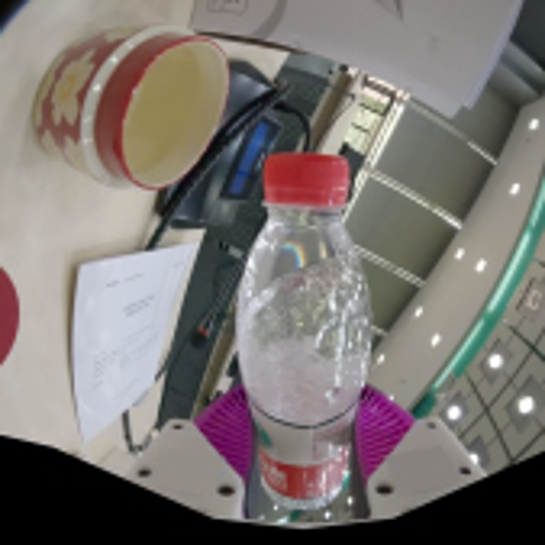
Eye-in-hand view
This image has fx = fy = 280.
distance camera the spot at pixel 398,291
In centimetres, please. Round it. About 490 centimetres from the camera.
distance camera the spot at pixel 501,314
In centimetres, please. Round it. About 221 centimetres from the camera.
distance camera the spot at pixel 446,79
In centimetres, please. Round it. About 11 centimetres from the camera.
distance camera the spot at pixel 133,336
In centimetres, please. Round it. About 33 centimetres from the camera.
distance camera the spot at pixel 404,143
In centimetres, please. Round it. About 377 centimetres from the camera.
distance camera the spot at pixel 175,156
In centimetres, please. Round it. About 13 centimetres from the camera.
